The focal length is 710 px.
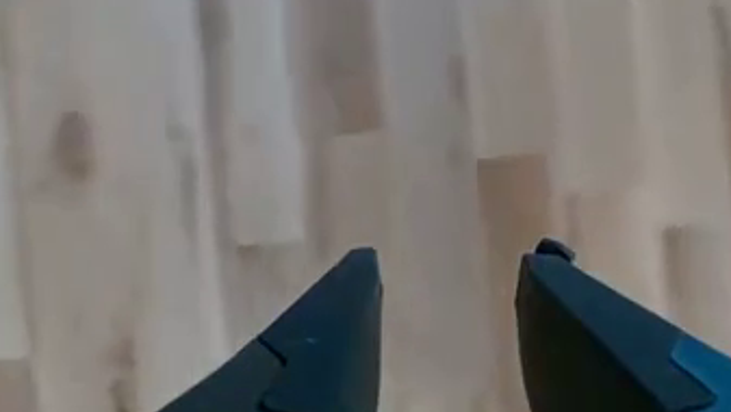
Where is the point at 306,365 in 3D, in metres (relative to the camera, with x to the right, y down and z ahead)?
(-0.006, 0.015, 0.069)

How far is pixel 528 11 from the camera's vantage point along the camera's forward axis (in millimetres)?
352

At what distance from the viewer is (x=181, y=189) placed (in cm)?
34.5

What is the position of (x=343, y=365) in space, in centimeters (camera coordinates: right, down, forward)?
(-0.2, 1.5, 6.9)

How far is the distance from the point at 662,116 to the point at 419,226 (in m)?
0.139

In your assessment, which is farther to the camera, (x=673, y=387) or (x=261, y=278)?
(x=261, y=278)

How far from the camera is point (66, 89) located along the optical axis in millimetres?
339

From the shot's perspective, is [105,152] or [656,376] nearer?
[656,376]

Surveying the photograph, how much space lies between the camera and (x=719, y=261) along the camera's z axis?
14.31 inches

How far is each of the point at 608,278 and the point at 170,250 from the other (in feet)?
0.723

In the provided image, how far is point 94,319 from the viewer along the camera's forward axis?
1.131 feet

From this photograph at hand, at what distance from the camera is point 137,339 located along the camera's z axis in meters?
0.347

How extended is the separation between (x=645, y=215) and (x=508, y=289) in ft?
0.266

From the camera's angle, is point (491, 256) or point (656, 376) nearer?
point (656, 376)

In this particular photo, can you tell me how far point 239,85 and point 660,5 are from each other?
221 millimetres

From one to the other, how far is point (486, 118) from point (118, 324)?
0.207 meters

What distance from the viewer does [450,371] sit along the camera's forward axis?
0.357 metres

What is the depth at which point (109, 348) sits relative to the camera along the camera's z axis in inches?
13.63

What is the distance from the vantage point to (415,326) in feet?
1.165

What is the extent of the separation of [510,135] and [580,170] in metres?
0.040

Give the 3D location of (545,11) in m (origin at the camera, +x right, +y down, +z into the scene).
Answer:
(0.092, -0.100, 0.352)
